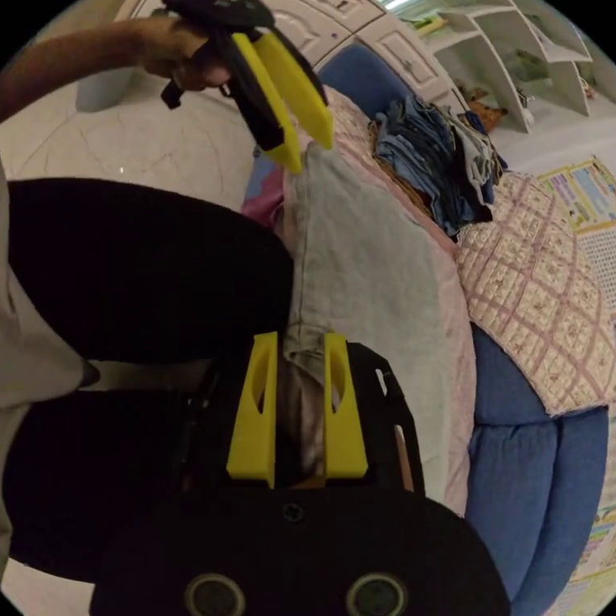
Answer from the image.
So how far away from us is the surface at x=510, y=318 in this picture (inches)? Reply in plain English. The z-distance from the camera to the surface at x=510, y=318 is 40 in.
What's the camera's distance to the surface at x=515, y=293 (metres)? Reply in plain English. The surface at x=515, y=293 appears at a camera distance of 1.04 m.
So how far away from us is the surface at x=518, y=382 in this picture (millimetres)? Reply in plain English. The z-distance from the camera to the surface at x=518, y=382 is 912 mm.
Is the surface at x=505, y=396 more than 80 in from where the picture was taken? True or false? False
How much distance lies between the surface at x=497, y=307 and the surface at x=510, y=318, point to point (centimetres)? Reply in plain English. The segment joining the surface at x=497, y=307 and the surface at x=510, y=318 has a length of 11 cm.
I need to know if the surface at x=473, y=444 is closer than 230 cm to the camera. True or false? True
